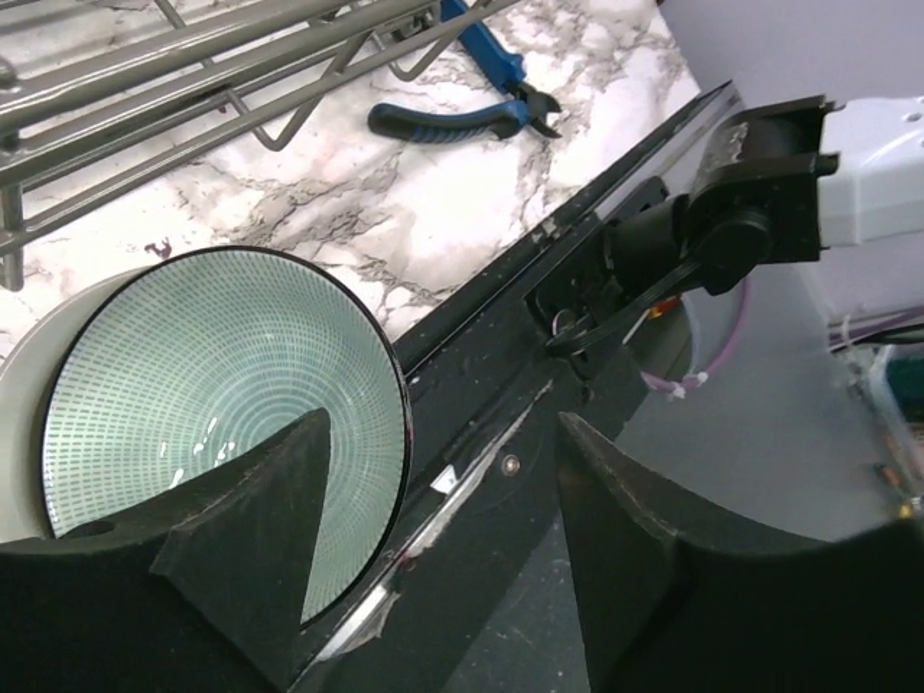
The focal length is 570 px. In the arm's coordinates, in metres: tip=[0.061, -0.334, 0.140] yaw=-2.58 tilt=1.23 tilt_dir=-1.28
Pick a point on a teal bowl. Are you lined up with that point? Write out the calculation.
Teal bowl: pixel (228, 340)
Spot straight below the gripper: (406, 432)
Offset right in the picture ≈ -0.042 m
Offset up in the picture ≈ 0.030 m
Picture right, in the arm's axes = (cos(yaw), sin(yaw)) = (cos(-2.58), sin(-2.58)) = (-0.846, -0.533)
Picture up, in the arm's axes = (-sin(yaw), cos(yaw)) = (0.533, -0.846)
Move = offset right * picture right + offset up * picture up = -0.042 * (-0.846, -0.533) + 0.030 * (0.533, -0.846) = (0.052, -0.003) m
New position = tip + move = (0.061, -0.334) + (0.052, -0.003) = (0.113, -0.337) m
Distance to move = sqrt(0.052^2 + (-0.003)^2) = 0.052 m
Lined up (within 0.02 m)? 0.052 >= 0.02, so no
